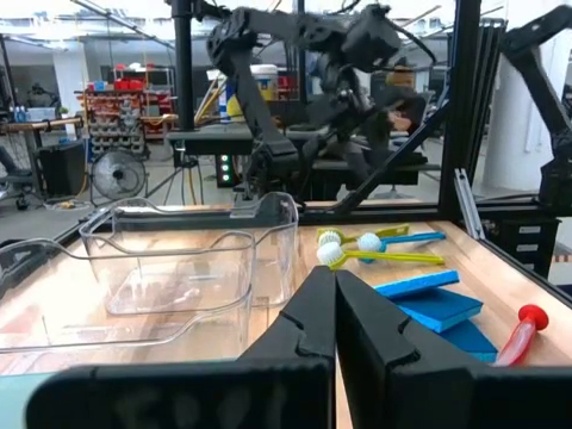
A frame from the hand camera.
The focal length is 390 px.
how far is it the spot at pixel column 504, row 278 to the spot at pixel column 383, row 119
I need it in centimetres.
28 centimetres.
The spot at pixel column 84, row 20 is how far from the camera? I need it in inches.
167 inches.
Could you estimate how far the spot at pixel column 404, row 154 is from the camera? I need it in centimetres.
73 centimetres.
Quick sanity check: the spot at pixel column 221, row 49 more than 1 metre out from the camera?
No.
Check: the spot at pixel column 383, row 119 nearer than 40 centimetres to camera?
No.
